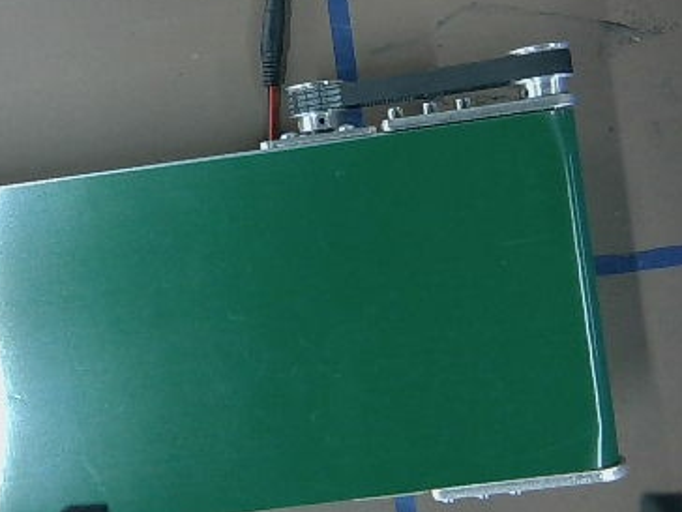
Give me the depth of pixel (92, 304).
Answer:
14.8 inches
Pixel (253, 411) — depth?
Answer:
14.9 inches
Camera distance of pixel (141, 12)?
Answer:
16.6 inches
